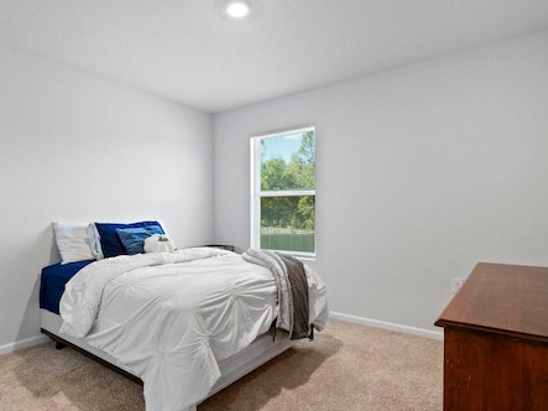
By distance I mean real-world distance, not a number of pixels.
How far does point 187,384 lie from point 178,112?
10.9 feet

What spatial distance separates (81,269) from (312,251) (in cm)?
234

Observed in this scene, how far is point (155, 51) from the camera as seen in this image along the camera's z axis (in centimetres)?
279

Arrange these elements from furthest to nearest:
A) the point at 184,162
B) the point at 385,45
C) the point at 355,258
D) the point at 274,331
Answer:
1. the point at 184,162
2. the point at 355,258
3. the point at 385,45
4. the point at 274,331

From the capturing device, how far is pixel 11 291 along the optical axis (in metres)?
2.63

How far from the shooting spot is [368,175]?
3.47m

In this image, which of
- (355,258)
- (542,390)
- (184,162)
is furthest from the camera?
(184,162)

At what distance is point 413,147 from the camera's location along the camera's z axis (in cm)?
323

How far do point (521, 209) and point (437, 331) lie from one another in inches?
46.4

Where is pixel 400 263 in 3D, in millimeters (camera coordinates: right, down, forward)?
(1143, 527, 3289)

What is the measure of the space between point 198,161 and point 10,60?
7.27 ft

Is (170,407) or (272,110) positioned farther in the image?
(272,110)

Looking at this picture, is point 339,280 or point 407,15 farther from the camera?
point 339,280

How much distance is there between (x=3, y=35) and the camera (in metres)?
2.45

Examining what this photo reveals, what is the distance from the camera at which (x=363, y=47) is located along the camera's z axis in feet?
9.47

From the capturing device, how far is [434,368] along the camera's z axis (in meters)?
2.54

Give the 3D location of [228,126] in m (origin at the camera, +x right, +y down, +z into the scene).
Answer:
(-0.62, -1.03, 4.49)

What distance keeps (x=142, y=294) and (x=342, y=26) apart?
227 cm

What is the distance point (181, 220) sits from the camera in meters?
4.14

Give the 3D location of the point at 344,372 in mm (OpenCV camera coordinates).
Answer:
(475, 1148, 2442)

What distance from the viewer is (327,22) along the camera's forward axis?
2.48 m

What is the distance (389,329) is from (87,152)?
3.29m

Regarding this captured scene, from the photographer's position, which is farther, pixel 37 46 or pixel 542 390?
pixel 37 46
